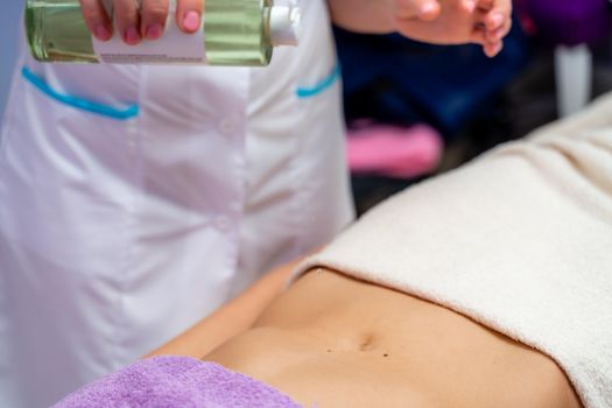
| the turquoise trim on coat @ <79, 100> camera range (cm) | 116.0 |
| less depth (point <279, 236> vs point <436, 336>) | point <436, 336> |
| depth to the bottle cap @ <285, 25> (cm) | 98.3 |
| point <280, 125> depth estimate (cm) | 122.3 |
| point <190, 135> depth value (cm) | 118.8 |
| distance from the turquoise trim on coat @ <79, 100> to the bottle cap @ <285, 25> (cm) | 26.6 |
